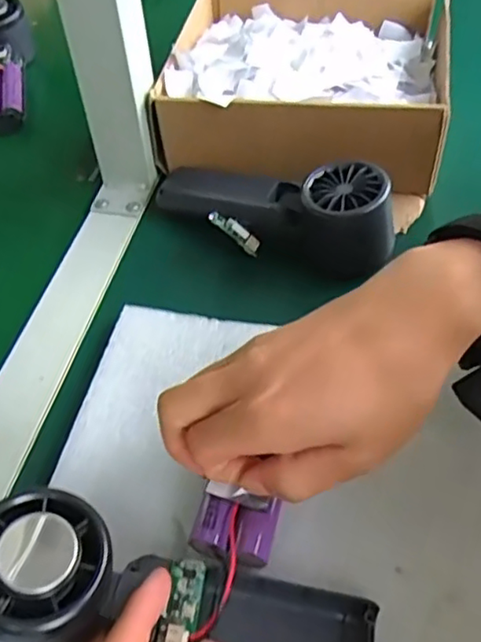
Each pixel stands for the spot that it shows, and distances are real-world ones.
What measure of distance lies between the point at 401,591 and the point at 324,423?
0.091 meters

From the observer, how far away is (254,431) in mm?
252

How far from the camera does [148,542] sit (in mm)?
295

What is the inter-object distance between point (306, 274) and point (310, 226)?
0.031m

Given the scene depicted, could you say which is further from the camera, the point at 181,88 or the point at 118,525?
the point at 181,88

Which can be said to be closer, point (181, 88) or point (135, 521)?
point (135, 521)

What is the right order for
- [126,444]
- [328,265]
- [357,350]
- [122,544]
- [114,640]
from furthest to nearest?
[328,265]
[126,444]
[122,544]
[357,350]
[114,640]

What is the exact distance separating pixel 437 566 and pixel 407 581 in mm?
16

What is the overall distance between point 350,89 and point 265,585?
33.9 centimetres

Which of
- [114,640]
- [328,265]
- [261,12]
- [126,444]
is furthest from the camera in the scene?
[261,12]

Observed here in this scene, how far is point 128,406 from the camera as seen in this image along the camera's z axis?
13.26 inches

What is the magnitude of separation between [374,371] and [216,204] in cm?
21.7

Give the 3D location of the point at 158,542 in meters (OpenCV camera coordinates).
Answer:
(-0.039, 0.103, 0.295)

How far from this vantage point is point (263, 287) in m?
0.408

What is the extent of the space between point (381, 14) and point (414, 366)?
0.418m

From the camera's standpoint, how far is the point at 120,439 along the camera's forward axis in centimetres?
32.5

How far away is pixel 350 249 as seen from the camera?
408 mm

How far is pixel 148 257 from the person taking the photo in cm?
44.5

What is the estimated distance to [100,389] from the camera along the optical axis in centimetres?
34.3

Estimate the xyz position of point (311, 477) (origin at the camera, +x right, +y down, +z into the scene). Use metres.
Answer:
(0.029, 0.063, 0.255)

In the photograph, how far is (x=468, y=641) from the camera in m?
0.266

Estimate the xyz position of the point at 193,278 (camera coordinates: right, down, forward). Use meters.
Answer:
(-0.032, -0.030, 0.428)

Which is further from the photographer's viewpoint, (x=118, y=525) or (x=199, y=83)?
(x=199, y=83)
